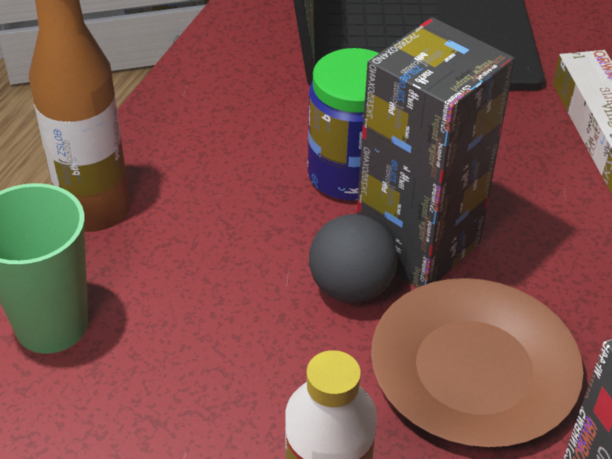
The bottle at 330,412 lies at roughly 0.59 meters from the camera.
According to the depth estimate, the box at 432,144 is 0.71 meters from the camera.
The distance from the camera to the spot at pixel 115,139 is 0.81 meters.
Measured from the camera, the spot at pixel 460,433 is 0.71 meters away.
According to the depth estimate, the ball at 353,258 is 0.76 meters from the camera.
